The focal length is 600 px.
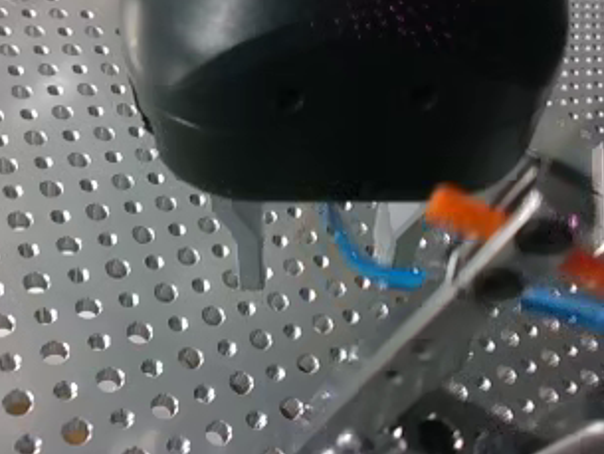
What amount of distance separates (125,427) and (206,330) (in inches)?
1.80

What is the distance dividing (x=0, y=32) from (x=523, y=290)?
0.967 ft

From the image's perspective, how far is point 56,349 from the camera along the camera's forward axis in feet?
0.66

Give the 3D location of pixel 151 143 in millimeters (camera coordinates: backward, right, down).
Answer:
(-269, -67, -37)

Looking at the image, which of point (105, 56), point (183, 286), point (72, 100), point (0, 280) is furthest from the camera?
point (105, 56)

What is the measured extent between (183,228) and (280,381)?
2.94 inches

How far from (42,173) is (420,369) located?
8.30 inches

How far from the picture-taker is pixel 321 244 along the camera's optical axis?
265 millimetres

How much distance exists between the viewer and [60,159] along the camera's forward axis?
24.6 cm

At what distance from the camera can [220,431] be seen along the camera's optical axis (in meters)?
0.20

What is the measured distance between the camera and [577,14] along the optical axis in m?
0.53

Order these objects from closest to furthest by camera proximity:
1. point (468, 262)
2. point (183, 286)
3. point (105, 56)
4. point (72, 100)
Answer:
point (468, 262)
point (183, 286)
point (72, 100)
point (105, 56)

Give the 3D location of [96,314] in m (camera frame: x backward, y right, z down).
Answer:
(-0.214, -0.074, 0.031)

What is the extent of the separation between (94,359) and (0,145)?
0.11 m

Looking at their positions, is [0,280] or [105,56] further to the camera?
[105,56]

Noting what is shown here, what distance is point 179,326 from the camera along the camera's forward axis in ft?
0.72

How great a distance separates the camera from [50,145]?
0.25 m

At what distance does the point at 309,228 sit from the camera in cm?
26.9

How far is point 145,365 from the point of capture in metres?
0.21

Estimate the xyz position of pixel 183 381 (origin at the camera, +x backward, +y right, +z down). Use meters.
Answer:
(-0.204, -0.041, 0.053)

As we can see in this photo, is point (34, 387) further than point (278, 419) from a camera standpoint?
No

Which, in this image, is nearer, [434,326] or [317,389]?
[434,326]

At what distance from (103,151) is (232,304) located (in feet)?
0.29
